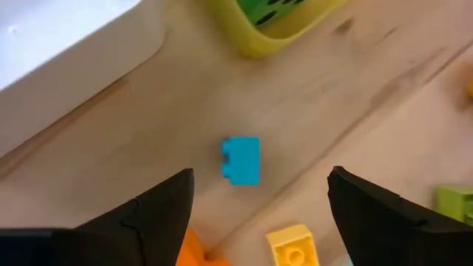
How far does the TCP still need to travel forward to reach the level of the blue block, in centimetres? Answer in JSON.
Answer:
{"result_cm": 4.6}
